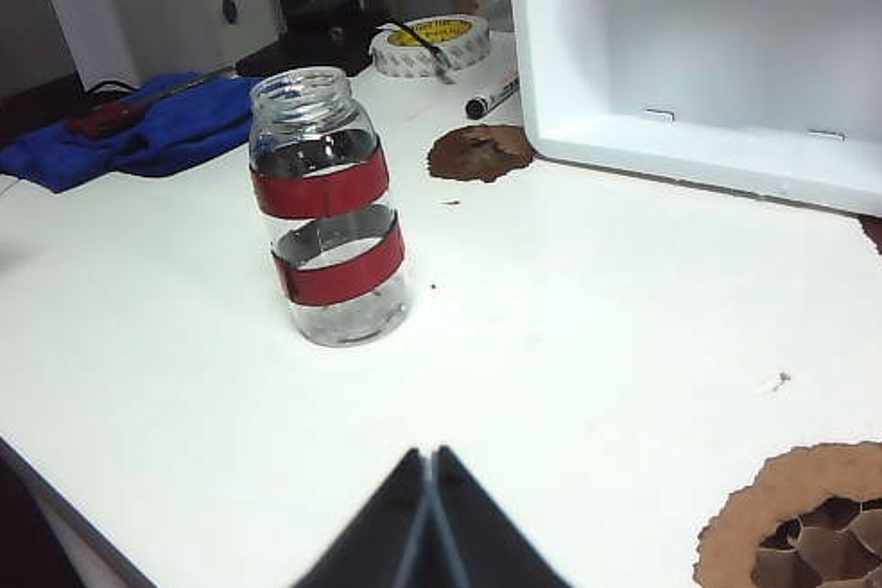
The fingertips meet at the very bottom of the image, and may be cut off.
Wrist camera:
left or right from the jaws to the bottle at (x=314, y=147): Left
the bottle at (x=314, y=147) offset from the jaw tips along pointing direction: 10 in
